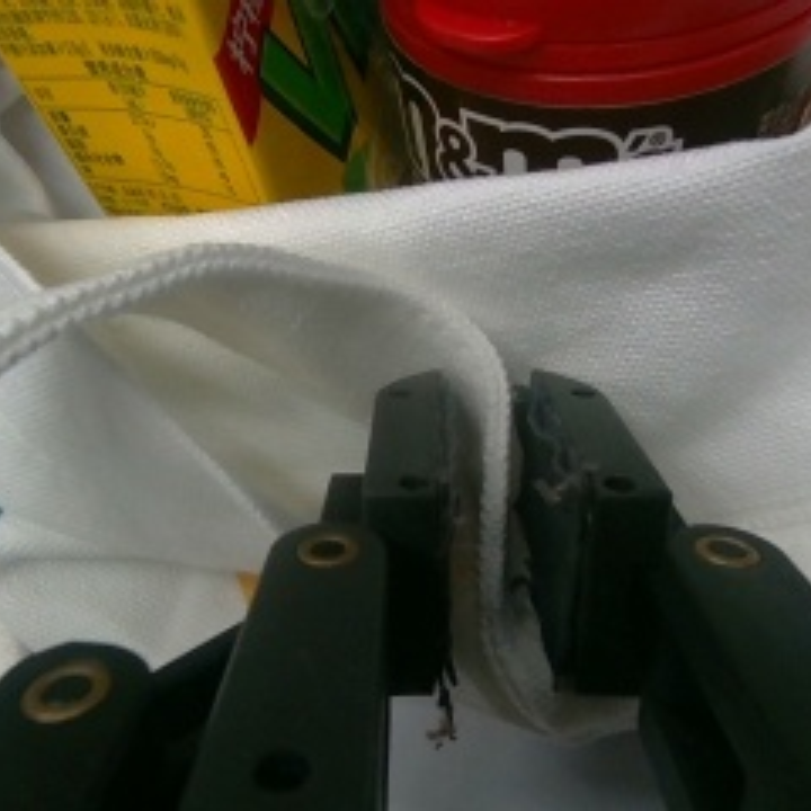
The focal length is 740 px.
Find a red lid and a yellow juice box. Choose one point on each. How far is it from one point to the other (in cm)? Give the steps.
Red lid: pixel (535, 52), depth ≈ 8.6 cm
Yellow juice box: pixel (194, 92), depth ≈ 10.1 cm
Offset across the image ≈ 4.5 cm
Depth offset = 10.1 − 8.6 = 1.5 cm
Total distance = √(offset across the image² + depth offset²) = √(4.5² + 1.5²) = 4.7 cm
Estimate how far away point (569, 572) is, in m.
0.074
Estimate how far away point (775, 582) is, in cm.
6.4
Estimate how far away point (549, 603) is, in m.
0.080
